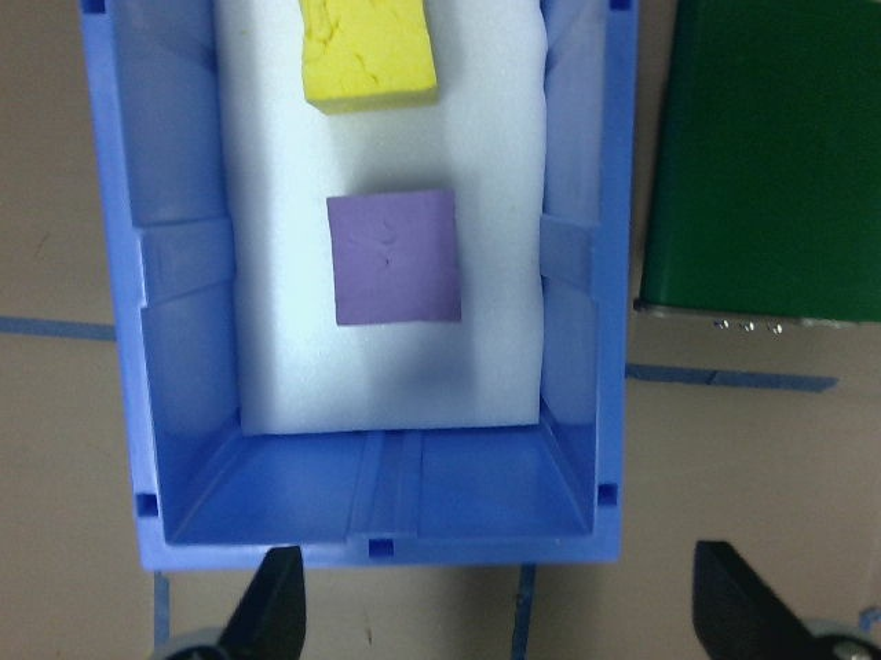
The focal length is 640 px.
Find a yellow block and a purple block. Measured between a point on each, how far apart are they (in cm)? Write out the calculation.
Yellow block: at (365, 57), depth ≈ 28.1 cm
Purple block: at (395, 256), depth ≈ 29.7 cm
Gap across the image ≈ 8.7 cm
Depth gap = 29.7 - 28.1 = 1.6 cm
Distance = sqrt(gap across the image^2 + depth gap^2) = sqrt(8.7^2 + 1.6^2) = 8.8 cm
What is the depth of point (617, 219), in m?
0.249
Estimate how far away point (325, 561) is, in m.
0.268
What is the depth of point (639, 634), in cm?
44.0
